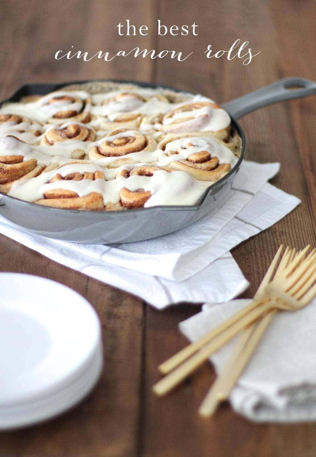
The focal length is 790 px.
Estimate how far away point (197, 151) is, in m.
0.783
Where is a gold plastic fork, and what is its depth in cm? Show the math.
Pixel: (244, 344)
Opposite edges: (208, 415), (292, 249)
Span in the image = sqrt((292 - 208)^2 + (415 - 249)^2) = 186 px
Real span ≈ 14.1 cm
Distance from the camera = focal length * real span / span in the image = 790 * 14.1 / 186 = 59.9 cm
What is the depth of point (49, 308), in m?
0.618
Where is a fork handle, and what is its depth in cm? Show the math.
Pixel: (207, 351)
Opposite edges: (155, 392), (272, 302)
Span in the image = sqrt((272 - 155)^2 + (392 - 302)^2) = 148 px
Real span ≈ 11.3 cm
Distance from the camera = focal length * real span / span in the image = 790 * 11.3 / 148 = 60.3 cm
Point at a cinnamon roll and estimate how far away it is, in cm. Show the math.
Pixel: (197, 156)
Opposite edges: (158, 145), (234, 164)
Span in the image = sqrt((234 - 158)^2 + (164 - 145)^2) = 78 px
Real span ≈ 7.8 cm
Distance from the camera = focal length * real span / span in the image = 790 * 7.8 / 78 = 79.0 cm
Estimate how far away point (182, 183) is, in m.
0.728
